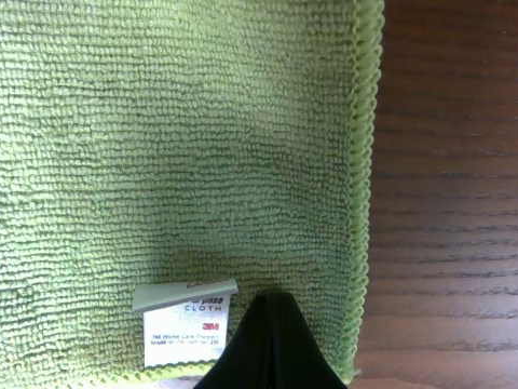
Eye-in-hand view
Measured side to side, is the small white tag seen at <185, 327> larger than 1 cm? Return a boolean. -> True
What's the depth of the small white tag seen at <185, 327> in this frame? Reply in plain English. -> Close to 9 cm.
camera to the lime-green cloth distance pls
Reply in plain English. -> Roughly 8 cm.
